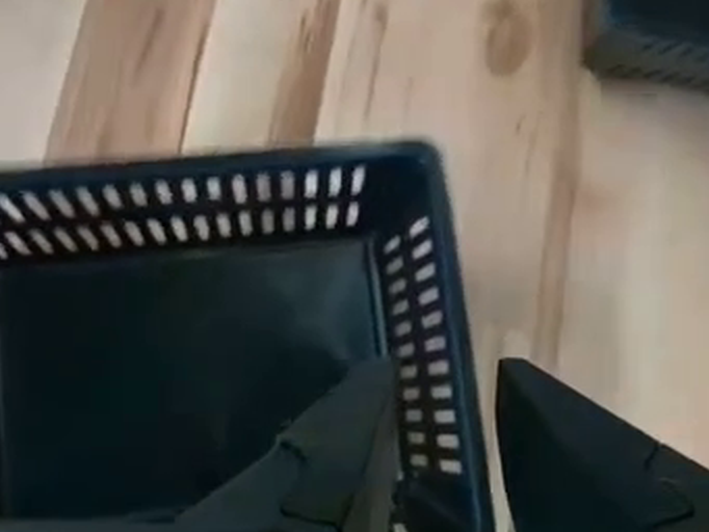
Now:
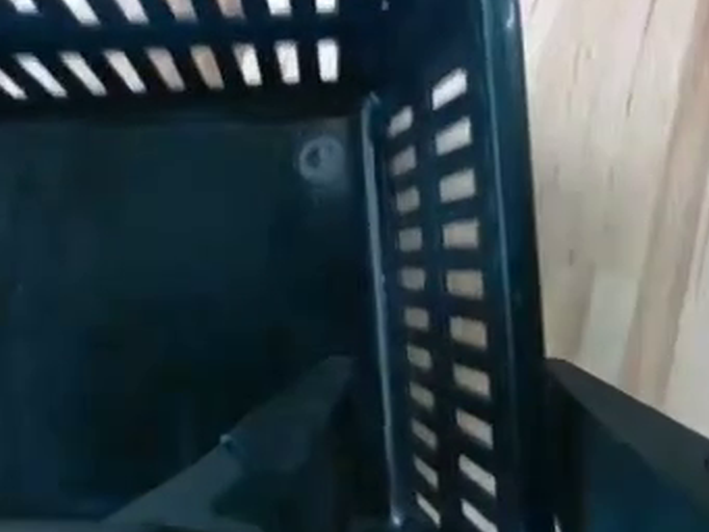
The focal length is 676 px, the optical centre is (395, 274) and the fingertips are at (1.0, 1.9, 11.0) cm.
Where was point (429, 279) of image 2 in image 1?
[413, 327]
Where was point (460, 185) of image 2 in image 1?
[428, 272]
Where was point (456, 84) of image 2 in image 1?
[423, 224]
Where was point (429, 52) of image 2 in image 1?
[407, 209]
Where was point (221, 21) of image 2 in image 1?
[280, 200]
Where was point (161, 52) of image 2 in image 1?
[246, 215]
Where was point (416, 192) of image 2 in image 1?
[403, 280]
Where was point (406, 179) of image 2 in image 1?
[397, 274]
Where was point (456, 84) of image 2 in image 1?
[423, 224]
